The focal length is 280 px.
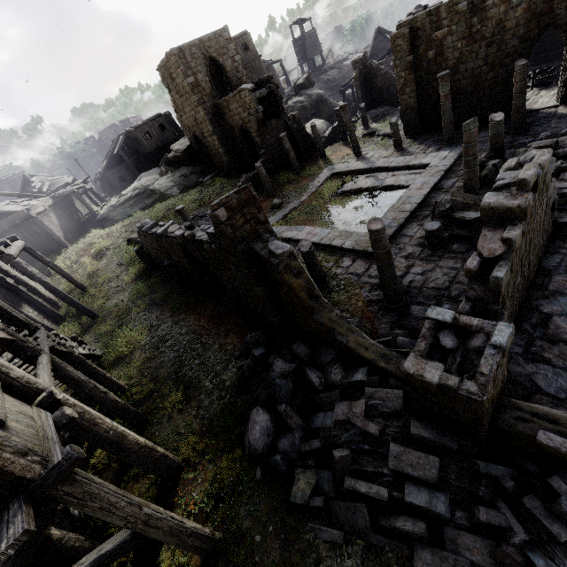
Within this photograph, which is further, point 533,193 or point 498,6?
point 498,6

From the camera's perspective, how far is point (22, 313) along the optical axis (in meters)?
15.1

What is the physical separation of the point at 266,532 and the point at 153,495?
3407mm

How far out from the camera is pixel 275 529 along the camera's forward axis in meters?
6.12

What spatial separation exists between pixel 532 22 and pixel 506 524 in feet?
72.0

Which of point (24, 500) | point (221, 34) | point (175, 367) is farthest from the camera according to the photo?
point (221, 34)

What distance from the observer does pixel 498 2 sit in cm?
1487

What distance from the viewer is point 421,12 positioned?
17109mm

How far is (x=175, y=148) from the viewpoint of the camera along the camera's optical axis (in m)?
31.5

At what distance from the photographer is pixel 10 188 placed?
5297cm

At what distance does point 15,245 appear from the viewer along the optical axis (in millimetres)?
16188

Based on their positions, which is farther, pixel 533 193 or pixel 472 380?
pixel 533 193

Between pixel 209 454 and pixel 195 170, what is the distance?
2986cm

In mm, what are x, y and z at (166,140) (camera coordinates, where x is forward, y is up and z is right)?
(37812, 19083, -15657)

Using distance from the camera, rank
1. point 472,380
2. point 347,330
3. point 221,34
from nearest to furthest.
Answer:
point 472,380, point 347,330, point 221,34

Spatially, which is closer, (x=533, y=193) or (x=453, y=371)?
(x=453, y=371)

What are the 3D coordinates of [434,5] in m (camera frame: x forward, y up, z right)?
(16.73, 16.39, 8.92)

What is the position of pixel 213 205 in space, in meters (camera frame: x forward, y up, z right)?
(6.77, 1.85, -1.68)

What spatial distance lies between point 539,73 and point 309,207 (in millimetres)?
18097

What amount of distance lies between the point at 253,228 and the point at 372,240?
3.54m

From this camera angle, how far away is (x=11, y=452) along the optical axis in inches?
149

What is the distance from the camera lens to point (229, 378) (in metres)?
10.0

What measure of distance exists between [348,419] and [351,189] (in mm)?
16522
